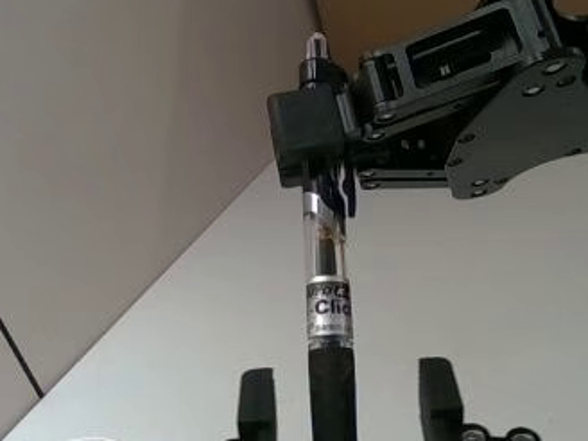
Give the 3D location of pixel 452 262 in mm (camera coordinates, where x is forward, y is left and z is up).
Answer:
(589, -132, -34)

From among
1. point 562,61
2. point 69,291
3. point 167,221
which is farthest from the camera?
point 167,221

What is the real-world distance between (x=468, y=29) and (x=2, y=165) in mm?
450

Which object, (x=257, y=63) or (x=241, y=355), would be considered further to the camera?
(x=257, y=63)

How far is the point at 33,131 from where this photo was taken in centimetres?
55.8

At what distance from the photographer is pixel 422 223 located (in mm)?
658

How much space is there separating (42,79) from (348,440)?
47.8cm

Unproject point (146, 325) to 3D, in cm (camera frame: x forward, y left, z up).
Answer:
(61.2, 12.5, -8.8)

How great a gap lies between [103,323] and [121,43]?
24.8 centimetres

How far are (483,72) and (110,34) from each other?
1.686 feet

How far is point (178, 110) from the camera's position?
704 millimetres

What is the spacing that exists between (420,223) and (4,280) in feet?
1.172

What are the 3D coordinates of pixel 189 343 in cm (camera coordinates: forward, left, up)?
(57.4, 8.3, -9.6)

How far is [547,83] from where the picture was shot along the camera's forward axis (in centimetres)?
17.1

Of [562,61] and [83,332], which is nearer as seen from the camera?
[562,61]

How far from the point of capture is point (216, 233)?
73.0 centimetres

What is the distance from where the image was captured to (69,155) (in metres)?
0.589

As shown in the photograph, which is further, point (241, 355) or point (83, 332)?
point (83, 332)

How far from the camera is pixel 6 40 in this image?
531 millimetres

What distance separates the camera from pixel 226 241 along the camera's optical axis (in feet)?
2.338

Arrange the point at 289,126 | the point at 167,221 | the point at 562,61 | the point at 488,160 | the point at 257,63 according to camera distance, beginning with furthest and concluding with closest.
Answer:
the point at 257,63 > the point at 167,221 > the point at 488,160 > the point at 289,126 > the point at 562,61

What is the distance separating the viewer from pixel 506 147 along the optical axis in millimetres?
207

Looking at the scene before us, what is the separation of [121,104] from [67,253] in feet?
0.464
